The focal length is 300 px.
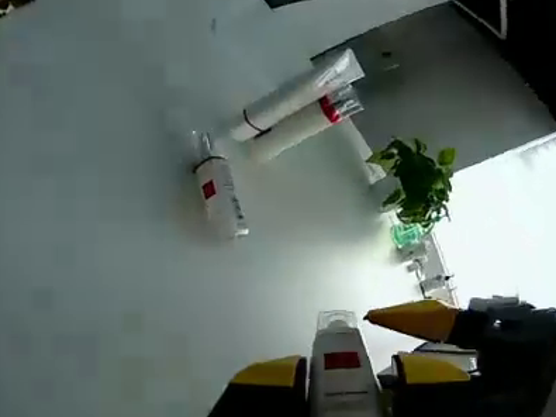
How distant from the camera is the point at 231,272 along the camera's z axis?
0.931 ft

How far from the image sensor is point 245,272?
0.989 feet

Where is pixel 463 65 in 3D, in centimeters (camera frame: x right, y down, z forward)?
(188.1, -159.4, 246.0)

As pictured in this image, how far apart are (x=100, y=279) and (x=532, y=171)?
2.925m

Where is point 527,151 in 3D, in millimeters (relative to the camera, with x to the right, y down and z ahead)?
(2214, -569, 1964)

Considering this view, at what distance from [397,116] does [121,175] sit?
114.87 inches

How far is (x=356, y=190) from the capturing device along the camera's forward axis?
901mm

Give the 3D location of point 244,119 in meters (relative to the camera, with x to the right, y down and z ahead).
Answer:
(-0.047, -0.113, 0.368)

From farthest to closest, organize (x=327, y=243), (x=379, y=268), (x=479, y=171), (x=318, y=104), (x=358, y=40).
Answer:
1. (x=358, y=40)
2. (x=479, y=171)
3. (x=379, y=268)
4. (x=327, y=243)
5. (x=318, y=104)

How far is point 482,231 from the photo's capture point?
2032 mm

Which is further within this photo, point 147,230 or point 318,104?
point 318,104

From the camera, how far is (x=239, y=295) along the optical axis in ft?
0.918

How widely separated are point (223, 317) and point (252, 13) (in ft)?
2.517

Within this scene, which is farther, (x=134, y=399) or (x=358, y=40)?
(x=358, y=40)

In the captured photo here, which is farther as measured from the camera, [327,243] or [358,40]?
[358,40]

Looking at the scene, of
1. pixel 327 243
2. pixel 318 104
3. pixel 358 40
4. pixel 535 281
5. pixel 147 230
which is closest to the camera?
pixel 147 230

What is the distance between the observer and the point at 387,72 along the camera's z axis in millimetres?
2865

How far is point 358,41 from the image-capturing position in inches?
124.61

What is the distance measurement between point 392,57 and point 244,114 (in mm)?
3259

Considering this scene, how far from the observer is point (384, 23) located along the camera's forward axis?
2.483m

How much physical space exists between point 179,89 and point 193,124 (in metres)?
0.049

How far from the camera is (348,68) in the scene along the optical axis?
1.035ft

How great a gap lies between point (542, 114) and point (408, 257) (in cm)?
235.6
